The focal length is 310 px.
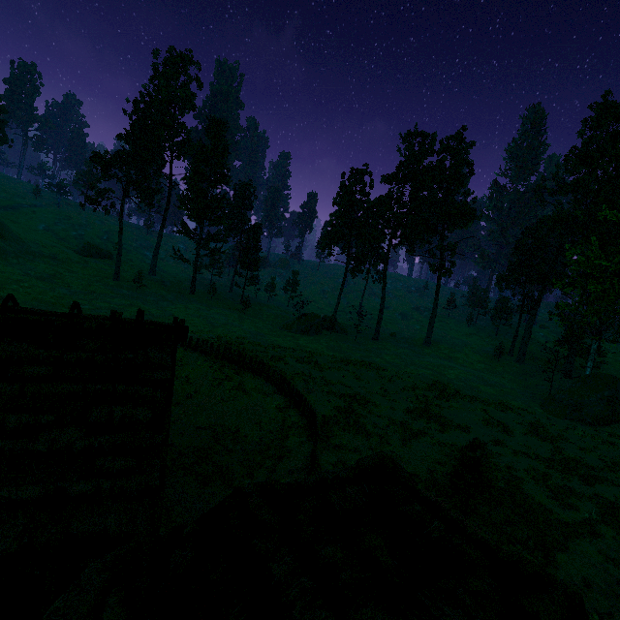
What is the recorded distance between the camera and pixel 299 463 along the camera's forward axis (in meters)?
16.0

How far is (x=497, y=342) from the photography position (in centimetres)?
6400

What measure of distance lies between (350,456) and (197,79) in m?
72.7

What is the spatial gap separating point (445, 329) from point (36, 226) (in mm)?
89889

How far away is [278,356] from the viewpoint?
29688 mm

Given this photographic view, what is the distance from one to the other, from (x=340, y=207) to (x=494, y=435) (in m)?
43.2

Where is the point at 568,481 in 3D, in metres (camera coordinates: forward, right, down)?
(18.67, 15.55, 10.36)

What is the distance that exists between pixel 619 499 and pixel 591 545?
21.4 ft

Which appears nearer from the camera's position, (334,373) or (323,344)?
(334,373)

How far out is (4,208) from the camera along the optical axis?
64.7m

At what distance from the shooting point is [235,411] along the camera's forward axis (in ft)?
70.0

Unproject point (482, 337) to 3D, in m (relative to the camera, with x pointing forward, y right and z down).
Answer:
(65.50, 36.54, 5.83)

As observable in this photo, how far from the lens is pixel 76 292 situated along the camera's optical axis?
41.7 meters

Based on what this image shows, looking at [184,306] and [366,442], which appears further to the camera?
[184,306]

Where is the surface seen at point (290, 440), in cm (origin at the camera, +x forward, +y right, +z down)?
(1856, -119, 780)

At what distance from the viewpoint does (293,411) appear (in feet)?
70.3

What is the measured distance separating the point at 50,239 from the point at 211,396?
61640mm

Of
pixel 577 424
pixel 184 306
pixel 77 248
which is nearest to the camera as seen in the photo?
pixel 577 424

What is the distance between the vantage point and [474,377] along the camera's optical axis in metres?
40.3

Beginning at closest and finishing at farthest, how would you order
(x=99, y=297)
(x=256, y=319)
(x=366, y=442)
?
(x=366, y=442)
(x=99, y=297)
(x=256, y=319)

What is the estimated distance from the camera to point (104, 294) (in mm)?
44906

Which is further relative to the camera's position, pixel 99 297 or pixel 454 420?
pixel 99 297

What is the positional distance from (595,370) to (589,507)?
173 ft
